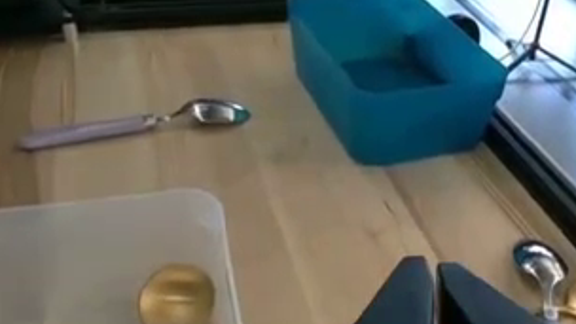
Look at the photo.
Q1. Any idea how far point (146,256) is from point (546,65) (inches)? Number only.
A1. 101

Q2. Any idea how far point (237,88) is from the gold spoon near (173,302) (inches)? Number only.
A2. 10

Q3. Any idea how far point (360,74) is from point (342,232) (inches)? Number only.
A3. 9

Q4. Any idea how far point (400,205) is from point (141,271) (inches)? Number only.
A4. 7

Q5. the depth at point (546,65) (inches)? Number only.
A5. 101

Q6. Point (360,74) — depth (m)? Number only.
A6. 0.58

